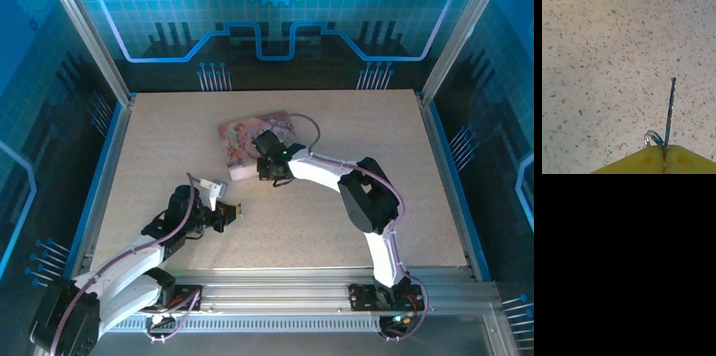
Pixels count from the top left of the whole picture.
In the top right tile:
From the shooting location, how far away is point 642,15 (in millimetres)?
244

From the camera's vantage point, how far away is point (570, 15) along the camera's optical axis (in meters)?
0.215

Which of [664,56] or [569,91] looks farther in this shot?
[664,56]

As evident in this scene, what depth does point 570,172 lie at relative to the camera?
0.576ft

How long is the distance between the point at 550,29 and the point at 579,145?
0.090 meters

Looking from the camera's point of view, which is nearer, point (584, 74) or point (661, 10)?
point (584, 74)

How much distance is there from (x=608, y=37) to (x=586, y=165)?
0.103 m

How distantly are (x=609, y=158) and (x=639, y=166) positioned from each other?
11.4 centimetres

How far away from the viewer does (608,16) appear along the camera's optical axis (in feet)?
0.752

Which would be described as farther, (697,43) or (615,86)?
(697,43)

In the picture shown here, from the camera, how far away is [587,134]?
0.188 m

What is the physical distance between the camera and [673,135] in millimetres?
213

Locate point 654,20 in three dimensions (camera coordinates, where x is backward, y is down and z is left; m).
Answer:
(-0.248, -0.064, -0.025)

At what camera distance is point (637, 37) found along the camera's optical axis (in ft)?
0.764

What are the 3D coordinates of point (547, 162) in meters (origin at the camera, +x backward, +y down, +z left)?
(-0.173, 0.047, 0.050)

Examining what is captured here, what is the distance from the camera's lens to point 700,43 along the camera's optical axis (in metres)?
0.261

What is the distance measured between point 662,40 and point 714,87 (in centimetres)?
6.9

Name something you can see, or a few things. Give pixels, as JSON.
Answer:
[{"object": "key", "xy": [668, 109]}]
